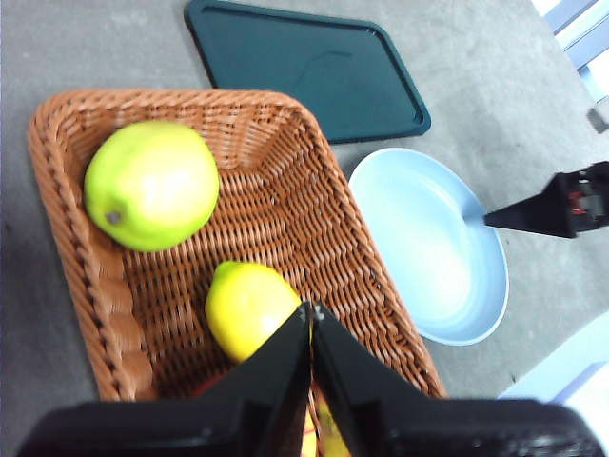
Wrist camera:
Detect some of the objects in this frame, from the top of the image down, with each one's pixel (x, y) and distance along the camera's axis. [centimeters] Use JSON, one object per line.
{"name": "dark green tray", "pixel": [350, 74], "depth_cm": 49.4}
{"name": "yellow lemon", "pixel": [150, 186], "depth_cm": 23.1}
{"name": "brown wicker basket", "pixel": [286, 205], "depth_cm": 35.4}
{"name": "light blue plate", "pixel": [448, 268], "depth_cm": 44.6}
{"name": "yellow lemon", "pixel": [246, 303], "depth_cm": 25.1}

